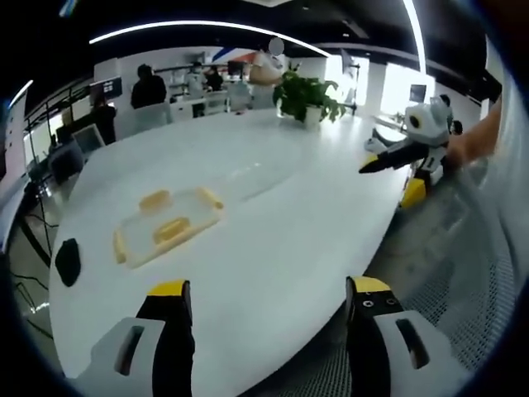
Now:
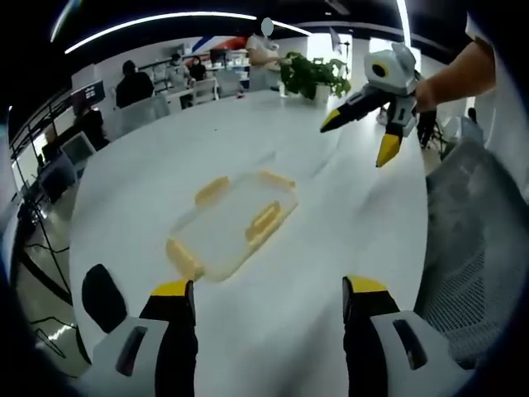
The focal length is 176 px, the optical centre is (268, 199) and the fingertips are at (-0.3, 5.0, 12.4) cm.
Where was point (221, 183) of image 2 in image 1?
[161, 195]
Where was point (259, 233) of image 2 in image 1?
[167, 239]
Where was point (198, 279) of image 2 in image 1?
[122, 263]
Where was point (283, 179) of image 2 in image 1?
[211, 198]
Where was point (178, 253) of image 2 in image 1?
[116, 242]
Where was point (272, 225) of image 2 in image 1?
[180, 235]
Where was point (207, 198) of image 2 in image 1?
[150, 205]
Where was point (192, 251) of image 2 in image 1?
[126, 243]
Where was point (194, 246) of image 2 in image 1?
[129, 240]
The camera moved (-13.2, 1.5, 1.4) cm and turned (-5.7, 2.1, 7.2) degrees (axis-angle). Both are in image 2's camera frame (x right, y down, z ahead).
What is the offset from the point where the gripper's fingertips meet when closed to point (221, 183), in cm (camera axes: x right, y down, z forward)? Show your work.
In image 1: (161, 195)
Lens distortion: too large to triangulate
Depth by eye ≈ 24.9 cm
Right of the camera ≈ -7.0 cm
Down from the camera ≈ -2.4 cm
From the fingertips = (right, down, depth) - fingertips = (-7.0, -2.4, 24.9) - (-0.3, 5.0, 12.4) = (-6.7, -7.4, 12.5) cm
Would closing now pinch that exact spot? no
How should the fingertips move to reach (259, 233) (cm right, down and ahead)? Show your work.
In image 1: (167, 239)
Lens distortion: too large to triangulate
Depth by eye ≈ 19.4 cm
Right of the camera = (x - centre x) * depth / focal length = (259 - 268) * 19.4 / 176 = -1.0 cm
Down from the camera = (y - centre y) * depth / focal length = (233 - 199) * 19.4 / 176 = 3.7 cm
From the fingertips = (right, down, depth) - fingertips = (-1.0, 3.7, 19.4) - (-0.3, 5.0, 12.4) = (-0.7, -1.3, 7.0) cm
Would closing now pinch that exact spot? no
